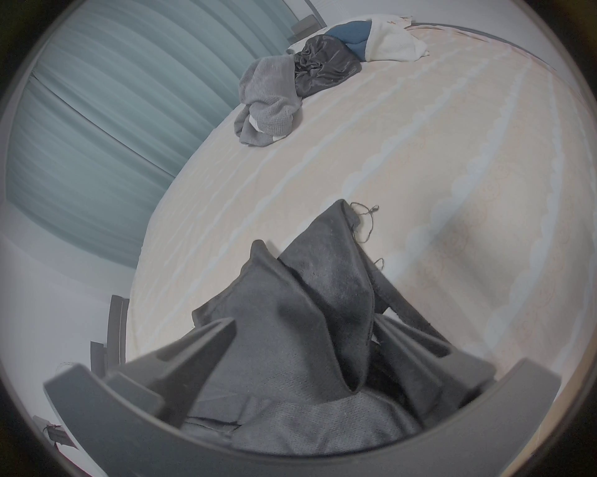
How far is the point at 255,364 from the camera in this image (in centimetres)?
10.4

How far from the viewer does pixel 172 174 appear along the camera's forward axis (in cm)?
115.0

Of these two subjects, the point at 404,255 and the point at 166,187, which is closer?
the point at 404,255

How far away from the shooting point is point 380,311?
0.090 metres

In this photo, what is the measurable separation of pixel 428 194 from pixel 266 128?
0.818 ft

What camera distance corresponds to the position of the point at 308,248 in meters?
0.122

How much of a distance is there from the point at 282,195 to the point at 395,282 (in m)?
0.143

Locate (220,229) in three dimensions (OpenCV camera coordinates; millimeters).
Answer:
(-117, -14, 231)

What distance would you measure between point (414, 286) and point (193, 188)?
0.572 m

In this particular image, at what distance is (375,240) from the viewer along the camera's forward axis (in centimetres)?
11.0

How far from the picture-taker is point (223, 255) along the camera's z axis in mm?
202

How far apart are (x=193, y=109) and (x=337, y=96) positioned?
1314mm

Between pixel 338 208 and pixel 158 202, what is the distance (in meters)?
1.825

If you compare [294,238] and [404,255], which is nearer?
[404,255]

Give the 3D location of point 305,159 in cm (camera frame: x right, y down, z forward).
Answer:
(0.9, -9.8, 18.6)

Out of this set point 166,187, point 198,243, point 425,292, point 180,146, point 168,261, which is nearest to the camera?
point 425,292

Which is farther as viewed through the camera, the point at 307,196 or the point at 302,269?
the point at 307,196

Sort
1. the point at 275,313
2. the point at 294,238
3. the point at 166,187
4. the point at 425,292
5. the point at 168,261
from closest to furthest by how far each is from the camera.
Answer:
the point at 425,292 < the point at 275,313 < the point at 294,238 < the point at 168,261 < the point at 166,187

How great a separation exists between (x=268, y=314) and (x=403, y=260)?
0.346 feet

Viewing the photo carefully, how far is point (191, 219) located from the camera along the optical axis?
33.4 cm

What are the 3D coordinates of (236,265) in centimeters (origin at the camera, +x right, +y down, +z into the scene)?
(-7.1, 3.1, 17.9)

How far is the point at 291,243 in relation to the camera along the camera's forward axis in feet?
0.439

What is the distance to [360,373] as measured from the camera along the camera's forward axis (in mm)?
72
